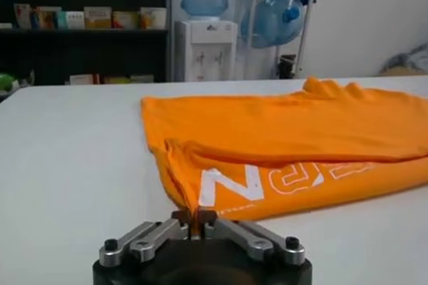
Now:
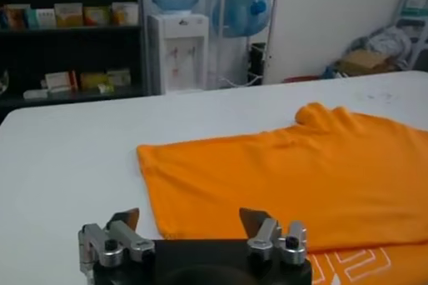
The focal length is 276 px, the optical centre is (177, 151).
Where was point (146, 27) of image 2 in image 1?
[173, 32]
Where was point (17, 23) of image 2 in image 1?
[47, 24]
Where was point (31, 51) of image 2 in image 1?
[58, 52]
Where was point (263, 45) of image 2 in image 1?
[293, 57]
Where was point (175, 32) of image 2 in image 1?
[202, 38]
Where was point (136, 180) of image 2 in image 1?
[147, 154]
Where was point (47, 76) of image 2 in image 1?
[71, 77]
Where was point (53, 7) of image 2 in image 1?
[83, 10]
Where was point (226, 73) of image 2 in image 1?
hidden
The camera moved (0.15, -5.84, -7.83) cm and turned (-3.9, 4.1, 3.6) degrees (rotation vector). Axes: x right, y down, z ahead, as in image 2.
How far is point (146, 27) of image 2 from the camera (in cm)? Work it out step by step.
Same point in image 1: (173, 32)
Lens distortion: small
Corrected for the turn = (173, 32) rotated by (3.9, -4.1, -3.6) degrees = (144, 10)
Disparity in y = 10 - 27 = -17 px
Pixels from centre = 10 - 151 = -141 px
Depth = (focal length × move down - pixels from centre × move ahead) / disparity = (276 × (-5.84) - (-141) × (-7.83)) / (-17) = (-1611.84 - 1104.03) / (-17) = -2715.87 / (-17) = 159.8 cm
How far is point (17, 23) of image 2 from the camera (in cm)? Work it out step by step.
Same point in image 1: (47, 24)
Lens distortion: small
Corrected for the turn = (47, 24) rotated by (3.9, -4.1, -3.6) degrees = (8, 5)
Disparity in y = 5 - 23 = -18 px
Pixels from centre = 5 - 151 = -146 px
Depth = (focal length × move down - pixels from centre × move ahead) / disparity = (276 × (-5.84) - (-146) × (-7.83)) / (-18) = (-1611.84 - 1143.18) / (-18) = -2755.02 / (-18) = 153.1 cm
